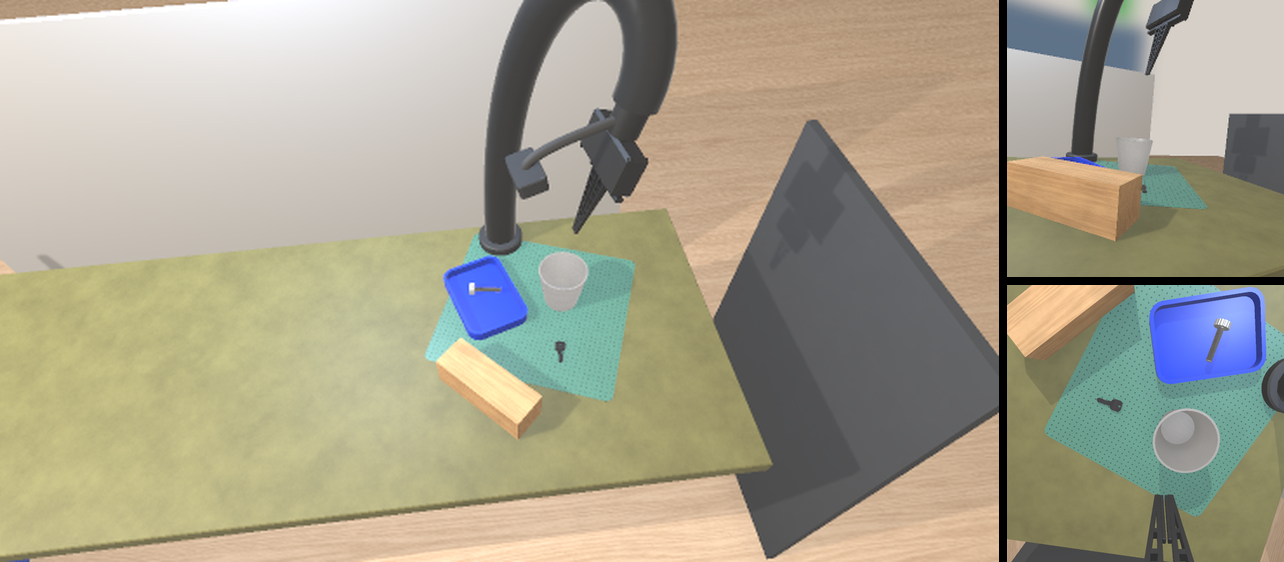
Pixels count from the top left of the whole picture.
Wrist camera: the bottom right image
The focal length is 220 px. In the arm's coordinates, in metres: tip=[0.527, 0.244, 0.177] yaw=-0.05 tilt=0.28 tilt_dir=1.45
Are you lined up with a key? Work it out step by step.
Key: at (1111, 404)
Where the gripper would land: (1154, 438)
Error right in the image ≈ -0.068 m
Error up in the image ≈ 0.036 m
Image right, in the arm's axes = (cos(yaw), sin(yaw)) = (cos(-0.05), sin(-0.05)) = (0.999, -0.050)
Image up, in the arm's axes = (-sin(yaw), cos(yaw)) = (0.050, 0.999)
Move = error right × image right + error up × image up = -0.068 × (0.999, -0.050) + 0.036 × (0.050, 0.999) = (-0.066, 0.039) m
Goal = tip + move = (0.527, 0.244) + (-0.066, 0.039) = (0.461, 0.283) m
Distance to move = √((-0.066)² + 0.039²) = 0.077 m
Lined up (within 0.02 m)? 0.077 ≥ 0.02, so no
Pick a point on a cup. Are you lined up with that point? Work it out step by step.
Cup: at (1186, 440)
Where the gripper would land: (1154, 438)
Error right in the image ≈ 0.056 m
Error up in the image ≈ -0.026 m
Image right, in the arm's axes = (cos(yaw), sin(yaw)) = (cos(-0.05), sin(-0.05)) = (0.999, -0.050)
Image up, in the arm's axes = (-sin(yaw), cos(yaw)) = (0.050, 0.999)
Move = error right × image right + error up × image up = 0.056 × (0.999, -0.050) + (-0.026) × (0.050, 0.999) = (0.055, -0.029) m
Goal = tip + move = (0.527, 0.244) + (0.055, -0.029) = (0.582, 0.215) m
Distance to move = √(0.055² + (-0.029)²) = 0.062 m
Lined up (within 0.02 m)? 0.062 ≥ 0.02, so no
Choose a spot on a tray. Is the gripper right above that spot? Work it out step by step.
Tray: at (1197, 333)
Where the gripper would land: (1154, 438)
Error right in the image ≈ 0.068 m
Error up in the image ≈ 0.145 m
Image right, in the arm's axes = (cos(yaw), sin(yaw)) = (cos(-0.05), sin(-0.05)) = (0.999, -0.050)
Image up, in the arm's axes = (-sin(yaw), cos(yaw)) = (0.050, 0.999)
Move = error right × image right + error up × image up = 0.068 × (0.999, -0.050) + 0.145 × (0.050, 0.999) = (0.075, 0.141) m
Goal = tip + move = (0.527, 0.244) + (0.075, 0.141) = (0.602, 0.385) m
Distance to move = √(0.075² + 0.141²) = 0.160 m
Lined up (within 0.02 m)? 0.160 ≥ 0.02, so no
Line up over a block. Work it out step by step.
Block: at (1058, 314)
Where the gripper would land: (1154, 438)
Error right in the image ≈ -0.124 m
Error up in the image ≈ 0.157 m
Image right, in the arm's axes = (cos(yaw), sin(yaw)) = (cos(-0.05), sin(-0.05)) = (0.999, -0.050)
Image up, in the arm's axes = (-sin(yaw), cos(yaw)) = (0.050, 0.999)
Move = error right × image right + error up × image up = -0.124 × (0.999, -0.050) + 0.157 × (0.050, 0.999) = (-0.116, 0.163) m
Goal = tip + move = (0.527, 0.244) + (-0.116, 0.163) = (0.411, 0.407) m
Distance to move = √((-0.116)² + 0.163²) = 0.200 m
Lined up before the move (within 0.02 m)? 0.200 ≥ 0.02, so no
